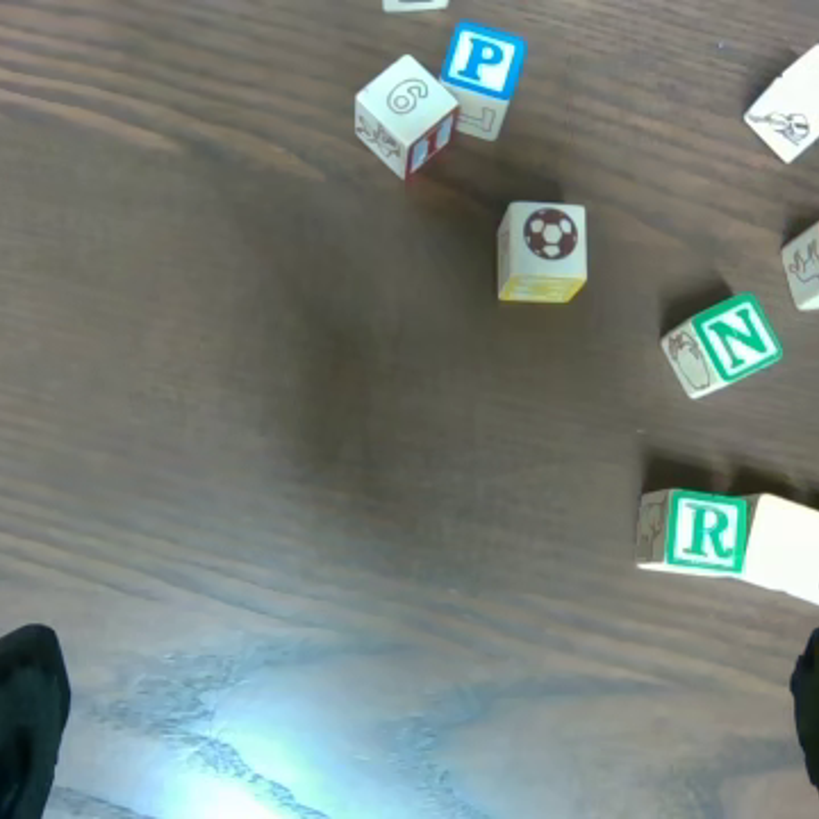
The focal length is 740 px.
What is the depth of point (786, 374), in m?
0.314
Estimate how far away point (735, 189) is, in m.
0.328
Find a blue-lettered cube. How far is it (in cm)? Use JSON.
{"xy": [487, 53], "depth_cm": 29.6}
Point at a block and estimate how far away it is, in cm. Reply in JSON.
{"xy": [406, 114], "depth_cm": 28.8}
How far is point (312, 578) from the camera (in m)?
0.282
